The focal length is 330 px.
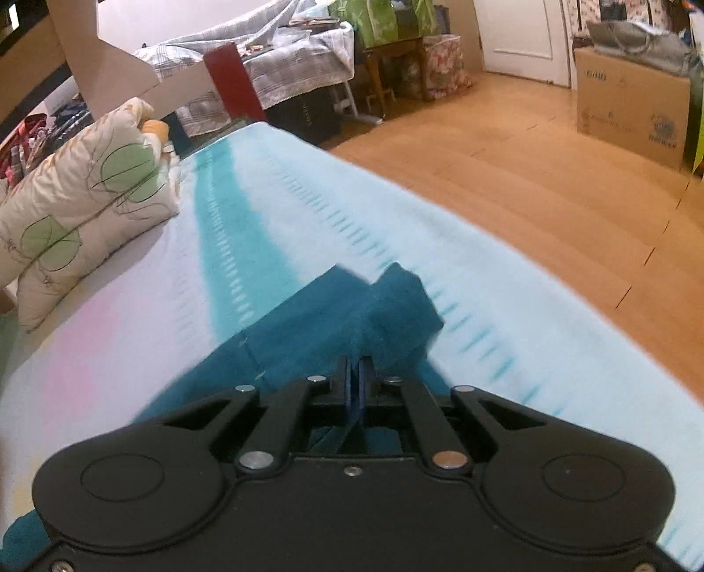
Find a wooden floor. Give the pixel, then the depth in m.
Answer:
(550, 185), 0.834 m

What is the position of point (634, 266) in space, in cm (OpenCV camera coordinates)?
(65.6, -6.2, 57.4)

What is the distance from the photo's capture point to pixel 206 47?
3.569 ft

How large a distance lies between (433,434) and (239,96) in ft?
3.48

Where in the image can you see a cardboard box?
[634,110]

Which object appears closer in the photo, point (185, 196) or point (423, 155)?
point (185, 196)

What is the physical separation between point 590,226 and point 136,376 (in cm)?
98.3

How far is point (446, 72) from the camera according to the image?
1.42 m

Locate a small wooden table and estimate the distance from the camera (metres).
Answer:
(394, 48), 1.222 metres

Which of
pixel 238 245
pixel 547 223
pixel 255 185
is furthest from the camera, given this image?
pixel 547 223

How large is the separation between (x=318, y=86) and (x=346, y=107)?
1.035 ft

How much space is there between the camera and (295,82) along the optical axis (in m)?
1.11

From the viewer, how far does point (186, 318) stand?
13.97 inches

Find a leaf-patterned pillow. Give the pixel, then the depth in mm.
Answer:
[84,207], 430 mm

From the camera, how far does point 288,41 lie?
1036 millimetres

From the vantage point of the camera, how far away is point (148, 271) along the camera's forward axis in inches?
18.34

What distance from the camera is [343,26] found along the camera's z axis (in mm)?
1066

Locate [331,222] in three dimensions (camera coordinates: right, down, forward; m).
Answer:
(-0.034, -0.086, 0.396)

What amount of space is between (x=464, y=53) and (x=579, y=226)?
4.802 feet

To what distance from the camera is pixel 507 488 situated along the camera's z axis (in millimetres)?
45

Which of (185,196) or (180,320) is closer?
(180,320)
